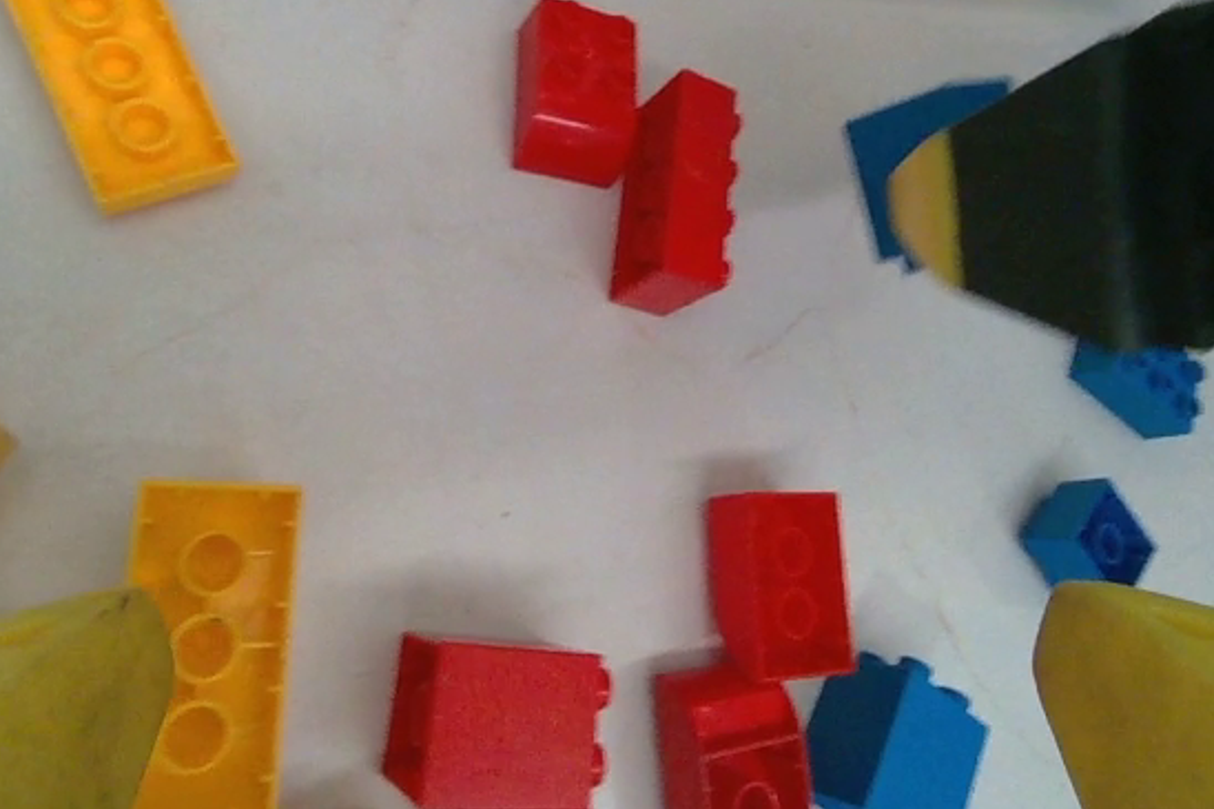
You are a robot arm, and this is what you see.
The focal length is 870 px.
Prompt: If a sideways scanning beam hits the blue brick at [1084, 535] after the red lego at [774, 541], is it travelling toward the left or right?
Response: right

Prompt: A mislabeled point sits on the blue brick at [1084, 535] although it was supposed to mark the red lego at [774, 541]. Is the mistake an offset to the left or right?
Response: right

